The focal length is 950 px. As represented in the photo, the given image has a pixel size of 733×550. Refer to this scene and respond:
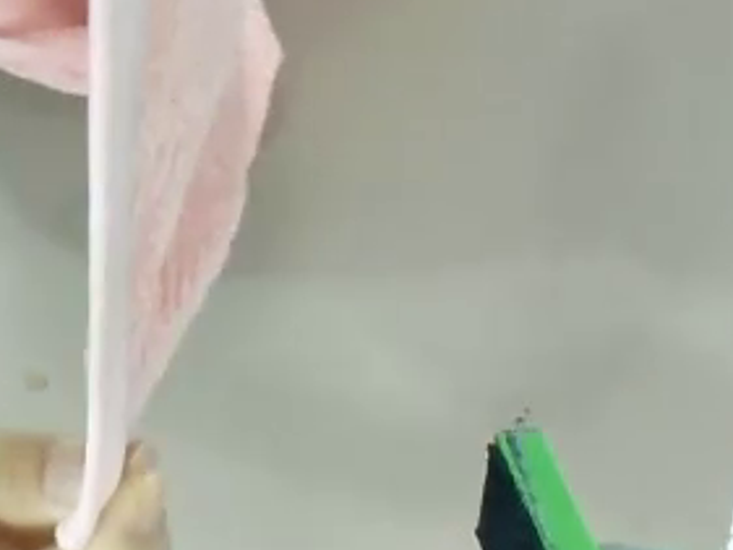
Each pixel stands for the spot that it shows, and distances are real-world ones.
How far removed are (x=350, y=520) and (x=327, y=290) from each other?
16.6 centimetres

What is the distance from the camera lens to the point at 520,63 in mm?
544

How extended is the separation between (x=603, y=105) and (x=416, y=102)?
0.113 metres

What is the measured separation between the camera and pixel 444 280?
0.586 metres

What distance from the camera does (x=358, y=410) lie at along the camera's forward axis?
61.9 centimetres

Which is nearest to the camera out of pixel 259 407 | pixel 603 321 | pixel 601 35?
pixel 601 35

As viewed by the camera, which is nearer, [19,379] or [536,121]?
[536,121]

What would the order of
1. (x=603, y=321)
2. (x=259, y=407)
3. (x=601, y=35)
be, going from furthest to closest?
(x=259, y=407), (x=603, y=321), (x=601, y=35)

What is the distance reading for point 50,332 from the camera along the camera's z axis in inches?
25.30

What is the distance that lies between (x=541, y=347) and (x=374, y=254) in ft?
0.396

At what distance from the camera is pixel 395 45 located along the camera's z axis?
1.812 ft

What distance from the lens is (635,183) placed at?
1.810ft

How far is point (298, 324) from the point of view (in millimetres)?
610

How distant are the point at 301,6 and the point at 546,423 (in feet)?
0.998

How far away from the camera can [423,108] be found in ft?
1.837

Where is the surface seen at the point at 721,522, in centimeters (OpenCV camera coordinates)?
(24.3, 16.9, 60.1)

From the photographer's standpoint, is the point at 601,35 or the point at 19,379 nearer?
the point at 601,35

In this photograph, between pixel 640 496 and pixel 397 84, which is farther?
pixel 640 496

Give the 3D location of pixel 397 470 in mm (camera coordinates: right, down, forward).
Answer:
(23, 131, 626)

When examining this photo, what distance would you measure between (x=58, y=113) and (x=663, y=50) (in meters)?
0.387

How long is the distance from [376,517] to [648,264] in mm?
248

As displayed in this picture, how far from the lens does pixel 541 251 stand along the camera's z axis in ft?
1.877

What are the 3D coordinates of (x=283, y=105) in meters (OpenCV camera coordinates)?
(-0.050, -0.104, 0.573)
